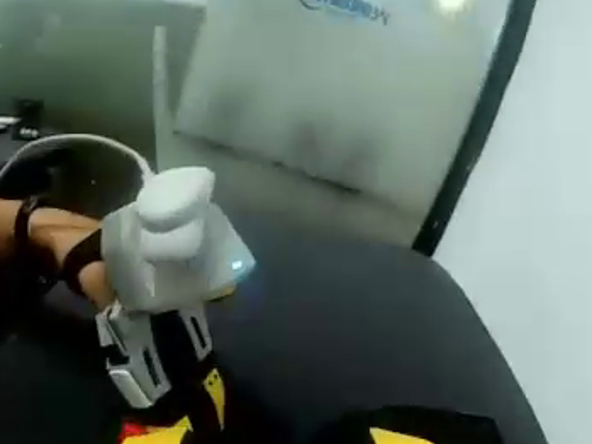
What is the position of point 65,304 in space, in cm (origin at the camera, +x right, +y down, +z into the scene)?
(-24.5, 8.0, 31.7)

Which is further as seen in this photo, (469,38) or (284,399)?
(469,38)

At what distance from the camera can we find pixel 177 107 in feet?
2.855

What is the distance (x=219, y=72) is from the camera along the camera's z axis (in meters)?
0.837

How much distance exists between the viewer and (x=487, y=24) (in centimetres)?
76.0

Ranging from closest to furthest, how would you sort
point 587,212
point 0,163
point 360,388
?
point 360,388 < point 587,212 < point 0,163

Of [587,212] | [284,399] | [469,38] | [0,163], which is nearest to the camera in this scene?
[284,399]

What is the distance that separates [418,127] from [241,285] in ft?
2.136

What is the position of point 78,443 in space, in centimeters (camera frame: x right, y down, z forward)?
(-16.2, 15.9, 19.2)

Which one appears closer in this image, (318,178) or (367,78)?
(367,78)

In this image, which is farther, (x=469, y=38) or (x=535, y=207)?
(x=469, y=38)

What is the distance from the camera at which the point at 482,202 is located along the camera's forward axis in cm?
78.1

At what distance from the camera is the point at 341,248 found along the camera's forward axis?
2.389 feet

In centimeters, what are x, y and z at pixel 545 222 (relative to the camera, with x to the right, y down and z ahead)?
(46.2, -1.4, 55.1)

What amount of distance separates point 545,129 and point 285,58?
61.5 cm

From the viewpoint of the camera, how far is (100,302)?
0.189 m

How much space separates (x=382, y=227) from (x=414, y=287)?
0.323 meters

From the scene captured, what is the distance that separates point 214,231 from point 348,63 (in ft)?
2.531

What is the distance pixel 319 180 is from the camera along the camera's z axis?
938 millimetres

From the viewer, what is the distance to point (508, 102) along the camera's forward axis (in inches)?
30.10

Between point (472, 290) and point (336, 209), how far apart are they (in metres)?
0.417

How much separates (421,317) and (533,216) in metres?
0.308

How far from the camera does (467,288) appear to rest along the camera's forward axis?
0.738 m
